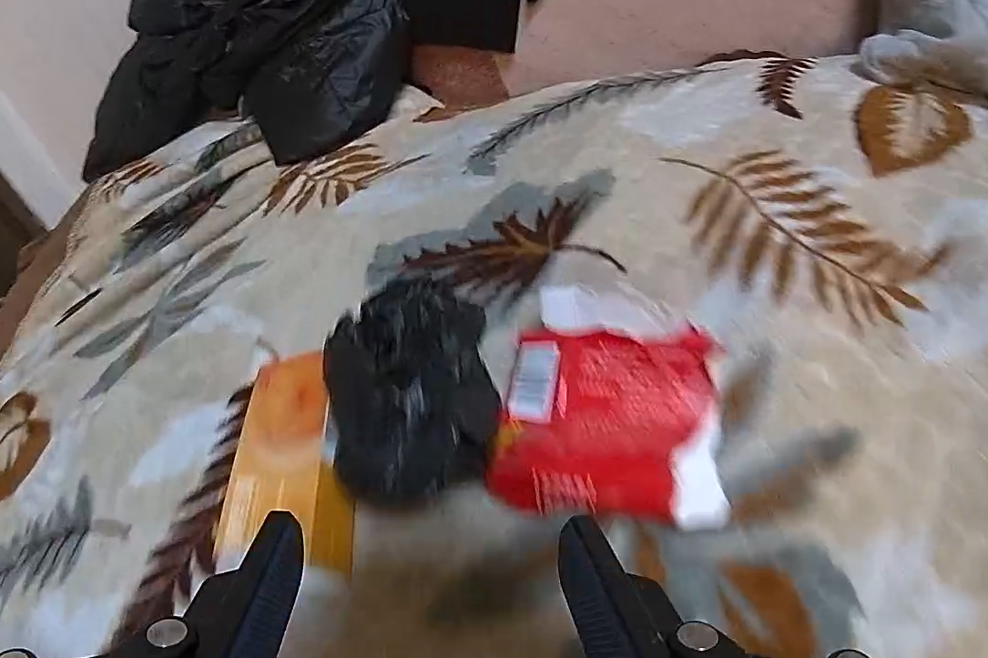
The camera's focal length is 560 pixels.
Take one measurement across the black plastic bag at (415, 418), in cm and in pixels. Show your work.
Physical size ≈ 8.4 cm
Opposite edges: (400, 279), (424, 498)
Apparent size = √((424 - 400)² + (498 - 279)²) = 220 px
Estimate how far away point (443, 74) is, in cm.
47.4
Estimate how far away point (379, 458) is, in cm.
19.7
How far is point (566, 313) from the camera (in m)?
0.221
